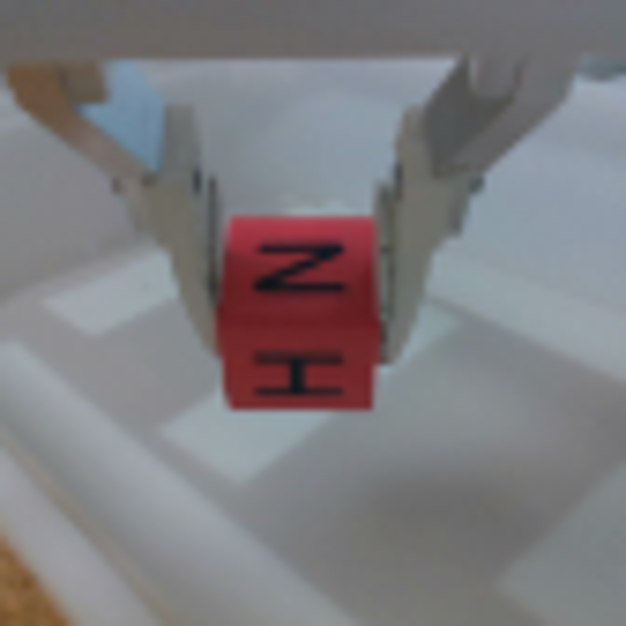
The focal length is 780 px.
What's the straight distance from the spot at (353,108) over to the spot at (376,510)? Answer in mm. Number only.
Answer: 250
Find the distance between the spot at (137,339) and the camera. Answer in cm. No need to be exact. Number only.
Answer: 37
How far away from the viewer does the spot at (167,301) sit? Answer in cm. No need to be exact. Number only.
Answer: 40
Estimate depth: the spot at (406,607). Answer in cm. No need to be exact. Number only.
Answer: 24
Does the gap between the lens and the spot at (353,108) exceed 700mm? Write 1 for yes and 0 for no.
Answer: 0
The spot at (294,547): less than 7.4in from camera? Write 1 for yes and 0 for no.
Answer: 0
